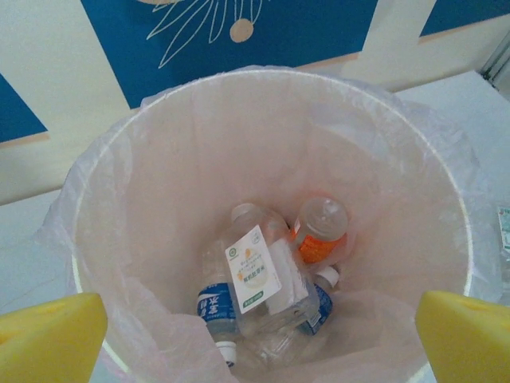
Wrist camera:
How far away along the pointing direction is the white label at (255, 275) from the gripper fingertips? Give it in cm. Something like 21.3cm.
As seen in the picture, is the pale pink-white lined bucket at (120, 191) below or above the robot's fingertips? In the picture, the pale pink-white lined bucket at (120, 191) is above the robot's fingertips.
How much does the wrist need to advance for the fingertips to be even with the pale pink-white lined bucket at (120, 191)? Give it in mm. Roughly 139mm ahead of the tips.
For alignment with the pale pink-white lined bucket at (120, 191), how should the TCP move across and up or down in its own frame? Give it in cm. You'd move 10.3cm to the left and 2.9cm down.
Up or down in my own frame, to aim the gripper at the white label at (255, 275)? Move the gripper down.
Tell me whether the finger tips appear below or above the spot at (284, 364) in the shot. The finger tips appear above the spot at (284, 364) in the shot.
